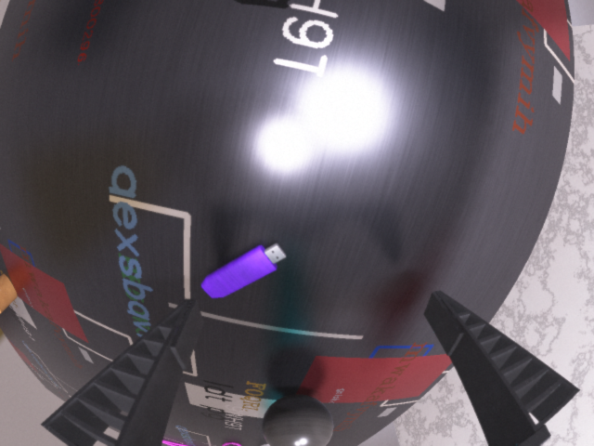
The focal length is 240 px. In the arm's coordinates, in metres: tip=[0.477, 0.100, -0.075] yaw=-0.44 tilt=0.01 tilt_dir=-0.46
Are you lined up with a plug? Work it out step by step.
Plug: at (242, 270)
Going straight down, the gripper lands at: (314, 281)
Error right in the picture ≈ -0.035 m
Error up in the picture ≈ 0.011 m
Picture right, in the arm's axes = (cos(yaw), sin(yaw)) = (cos(-0.44), sin(-0.44)) = (0.905, -0.426)
Picture up, in the arm's axes = (-sin(yaw), cos(yaw)) = (0.426, 0.905)
Move = error right × picture right + error up × picture up = -0.035 × (0.905, -0.426) + 0.011 × (0.426, 0.905) = (-0.027, 0.025) m
Target = tip + move = (0.477, 0.100) + (-0.027, 0.025) = (0.450, 0.125) m
Length of the move = √((-0.027)² + 0.025²) = 0.037 m
Lined up (within 0.02 m)? 0.037 ≥ 0.02, so no
